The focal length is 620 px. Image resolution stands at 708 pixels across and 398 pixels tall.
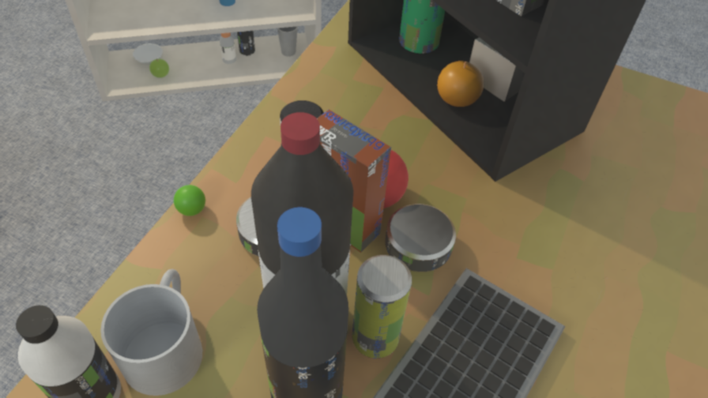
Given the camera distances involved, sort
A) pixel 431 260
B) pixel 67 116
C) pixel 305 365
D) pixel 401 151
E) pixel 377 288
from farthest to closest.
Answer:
pixel 67 116, pixel 401 151, pixel 431 260, pixel 377 288, pixel 305 365

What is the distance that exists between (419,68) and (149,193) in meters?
0.993

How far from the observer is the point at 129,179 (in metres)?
1.725

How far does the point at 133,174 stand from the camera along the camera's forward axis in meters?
1.736

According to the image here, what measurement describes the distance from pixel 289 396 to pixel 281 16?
4.853ft

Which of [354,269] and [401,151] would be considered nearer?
[354,269]

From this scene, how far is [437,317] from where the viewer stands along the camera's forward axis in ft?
2.310

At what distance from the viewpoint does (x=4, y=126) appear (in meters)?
1.831

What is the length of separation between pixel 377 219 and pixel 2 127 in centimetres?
153.4

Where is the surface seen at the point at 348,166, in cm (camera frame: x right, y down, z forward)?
(-0.6, -3.6, 66.9)

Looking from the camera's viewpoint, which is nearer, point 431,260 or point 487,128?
point 431,260

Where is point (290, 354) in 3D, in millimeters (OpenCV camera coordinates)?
(-51, 125, 499)

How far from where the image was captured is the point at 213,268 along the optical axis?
0.749 m

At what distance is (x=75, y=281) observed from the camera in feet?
4.974

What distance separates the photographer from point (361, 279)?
59.3 cm

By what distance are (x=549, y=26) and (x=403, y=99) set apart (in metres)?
0.326

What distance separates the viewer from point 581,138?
0.916m
